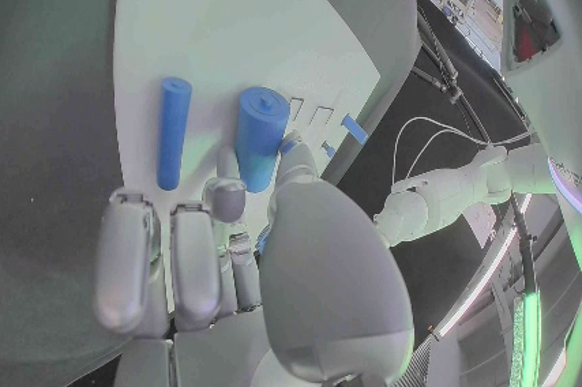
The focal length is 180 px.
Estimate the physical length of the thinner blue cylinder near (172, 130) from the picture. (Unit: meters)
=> 0.049
